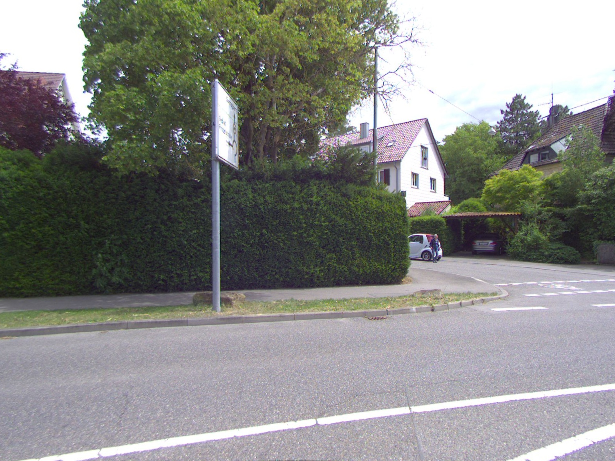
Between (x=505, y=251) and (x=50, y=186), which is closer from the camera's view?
(x=50, y=186)

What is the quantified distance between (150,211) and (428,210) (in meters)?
21.9

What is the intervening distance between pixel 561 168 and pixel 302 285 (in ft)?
77.5

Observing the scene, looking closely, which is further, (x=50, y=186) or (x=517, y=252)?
(x=517, y=252)

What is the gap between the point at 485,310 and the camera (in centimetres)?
824

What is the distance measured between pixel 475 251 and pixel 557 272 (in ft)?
30.4

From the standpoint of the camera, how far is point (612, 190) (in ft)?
66.5

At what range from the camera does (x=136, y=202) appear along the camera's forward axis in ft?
34.2

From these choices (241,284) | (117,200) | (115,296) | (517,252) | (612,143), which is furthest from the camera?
(612,143)

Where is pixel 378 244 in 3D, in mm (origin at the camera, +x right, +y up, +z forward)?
(2325, -433, 12489)

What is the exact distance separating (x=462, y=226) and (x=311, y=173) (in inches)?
822

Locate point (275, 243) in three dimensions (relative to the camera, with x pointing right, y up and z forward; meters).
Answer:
(-0.97, -0.38, 11.53)

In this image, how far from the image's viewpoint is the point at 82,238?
9.96 metres

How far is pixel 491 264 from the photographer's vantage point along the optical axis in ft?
61.5

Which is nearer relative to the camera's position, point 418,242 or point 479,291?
point 479,291

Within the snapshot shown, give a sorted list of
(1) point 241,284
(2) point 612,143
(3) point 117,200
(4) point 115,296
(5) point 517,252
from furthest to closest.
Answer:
(2) point 612,143, (5) point 517,252, (1) point 241,284, (3) point 117,200, (4) point 115,296

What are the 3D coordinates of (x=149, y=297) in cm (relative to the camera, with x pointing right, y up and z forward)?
(-399, -162, 943)

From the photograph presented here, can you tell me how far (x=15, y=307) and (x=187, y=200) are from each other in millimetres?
4668

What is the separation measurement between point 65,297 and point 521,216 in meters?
24.2

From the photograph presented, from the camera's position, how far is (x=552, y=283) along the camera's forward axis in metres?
13.0

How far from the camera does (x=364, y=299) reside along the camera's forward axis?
9.03 m

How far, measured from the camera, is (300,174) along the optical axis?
12.5 metres

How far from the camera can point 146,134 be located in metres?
8.91
